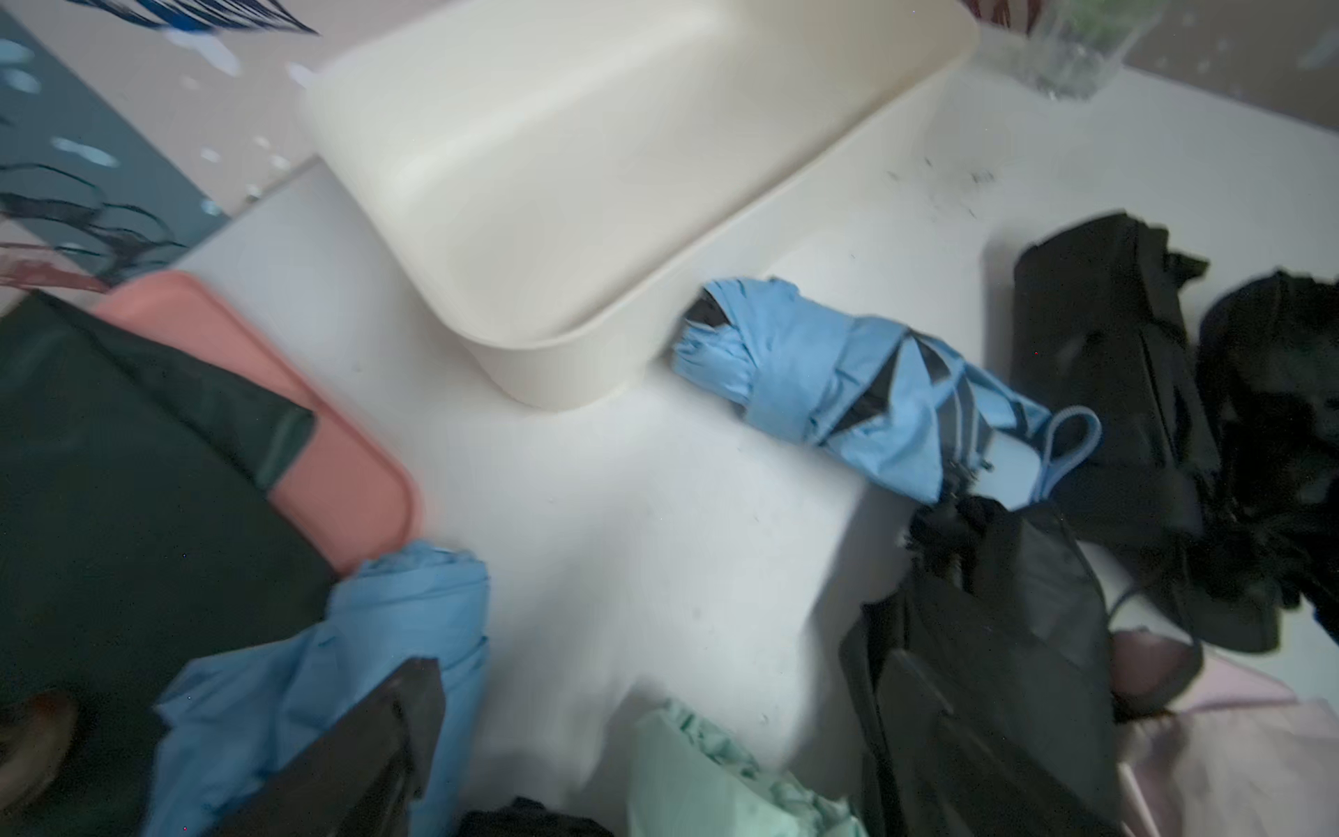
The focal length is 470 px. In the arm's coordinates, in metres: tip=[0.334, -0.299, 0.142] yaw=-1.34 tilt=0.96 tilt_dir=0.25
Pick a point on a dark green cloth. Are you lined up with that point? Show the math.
Dark green cloth: at (155, 568)
Spot straight below the gripper: (670, 677)
Gap right in the picture ≈ -0.244 m
Gap up in the picture ≈ 0.043 m
Picture right, in the arm's axes = (cos(yaw), sin(yaw)) = (cos(-1.34), sin(-1.34)) = (0.229, -0.973)
Picture up, in the arm's axes = (-sin(yaw), cos(yaw)) = (0.973, 0.229)
Move = gap right · picture right + gap up · picture up = -0.244 · (0.229, -0.973) + 0.043 · (0.973, 0.229) = (-0.014, 0.247) m
Target = tip + move = (0.334, -0.299) + (-0.014, 0.247) = (0.320, -0.052) m
Distance to move = √((-0.014)² + 0.247²) = 0.247 m
Lined up (within 0.02 m)? 0.247 ≥ 0.02, so no
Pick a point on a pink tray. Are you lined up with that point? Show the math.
Pink tray: at (346, 492)
Spot straight below the gripper: (670, 677)
Gap right in the picture ≈ -0.167 m
Gap up in the picture ≈ 0.079 m
Picture right, in the arm's axes = (cos(yaw), sin(yaw)) = (cos(-1.34), sin(-1.34)) = (0.229, -0.973)
Picture up, in the arm's axes = (-sin(yaw), cos(yaw)) = (0.973, 0.229)
Move = gap right · picture right + gap up · picture up = -0.167 · (0.229, -0.973) + 0.079 · (0.973, 0.229) = (0.039, 0.181) m
Target = tip + move = (0.334, -0.299) + (0.039, 0.181) = (0.373, -0.118) m
Distance to move = √(0.039² + 0.181²) = 0.185 m
Lined up (within 0.02 m)? 0.185 ≥ 0.02, so no
